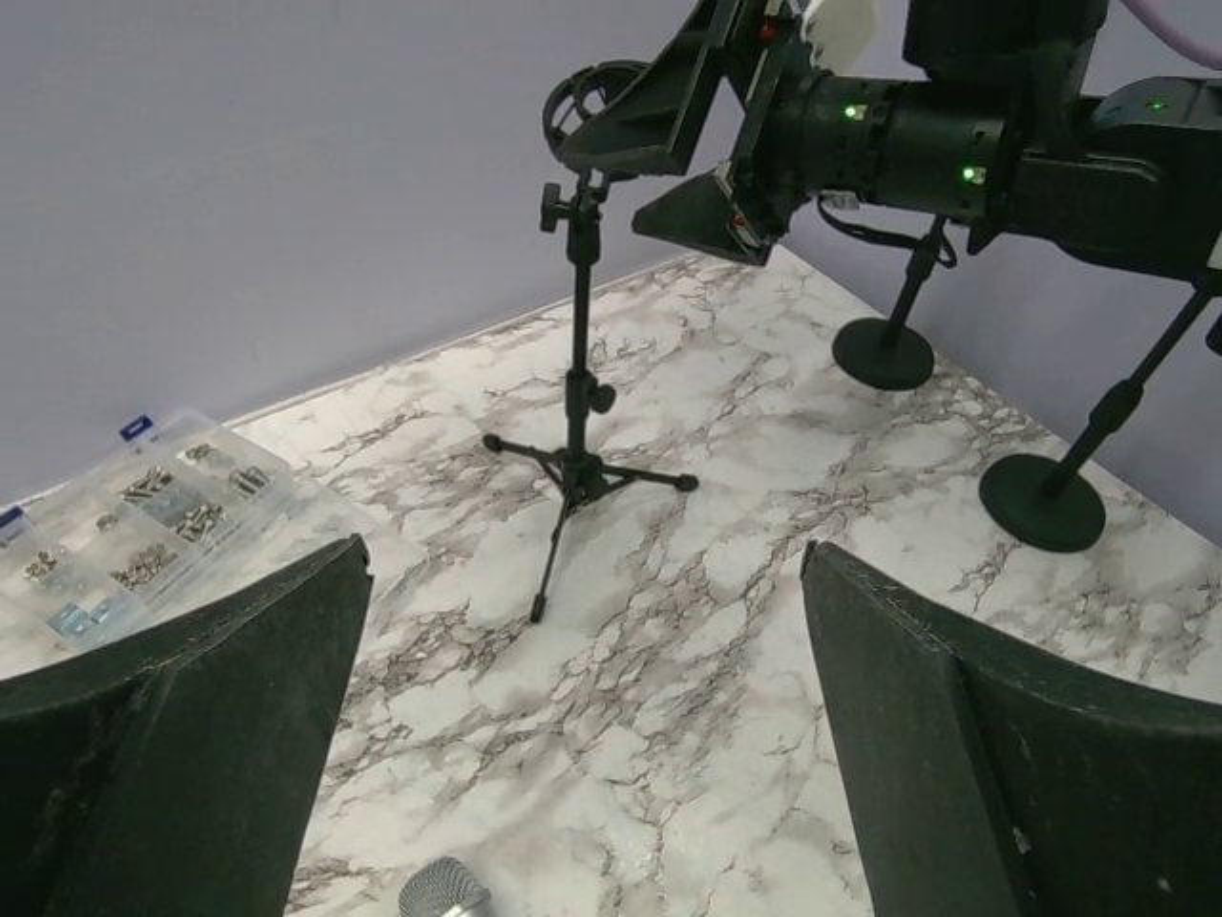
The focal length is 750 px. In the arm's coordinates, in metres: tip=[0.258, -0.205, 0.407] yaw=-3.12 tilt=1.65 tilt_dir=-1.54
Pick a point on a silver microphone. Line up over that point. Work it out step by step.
Silver microphone: pixel (440, 877)
Spot straight below the gripper: below the picture
Gap right in the picture ≈ -0.070 m
Gap up in the picture ≈ 0.036 m
Picture right, in the arm's axes = (cos(yaw), sin(yaw)) = (cos(-3.12), sin(-3.12)) = (-1.000, -0.022)
Picture up, in the arm's axes = (-sin(yaw), cos(yaw)) = (0.022, -1.000)
Move = gap right × picture right + gap up × picture up = -0.070 × (-1.000, -0.022) + 0.036 × (0.022, -1.000) = (0.071, -0.034) m
Target = tip + move = (0.258, -0.205) + (0.071, -0.034) = (0.329, -0.239) m
Length of the move = √(0.071² + (-0.034)²) = 0.079 m
Lined up before the move (within 0.02 m)? 0.079 ≥ 0.02, so no
